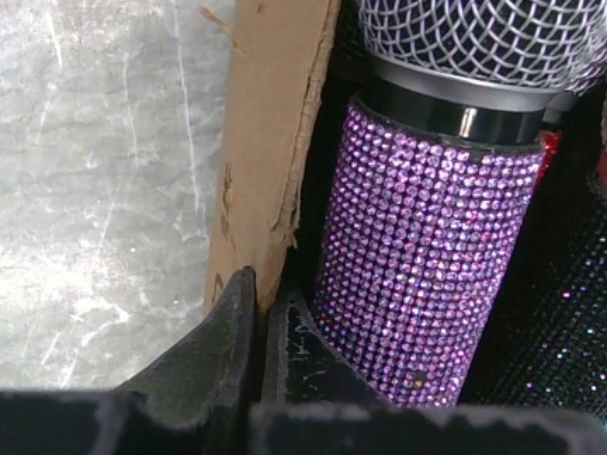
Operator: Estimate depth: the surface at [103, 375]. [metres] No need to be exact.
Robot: 0.28 metres.
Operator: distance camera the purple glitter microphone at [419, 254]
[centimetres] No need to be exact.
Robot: 12 centimetres.
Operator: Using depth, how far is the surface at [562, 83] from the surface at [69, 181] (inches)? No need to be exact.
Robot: 8 inches.
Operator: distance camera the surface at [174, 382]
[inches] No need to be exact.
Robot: 3 inches.
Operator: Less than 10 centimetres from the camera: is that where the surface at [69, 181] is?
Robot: No.
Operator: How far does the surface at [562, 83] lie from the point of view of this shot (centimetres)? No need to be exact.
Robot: 11 centimetres.
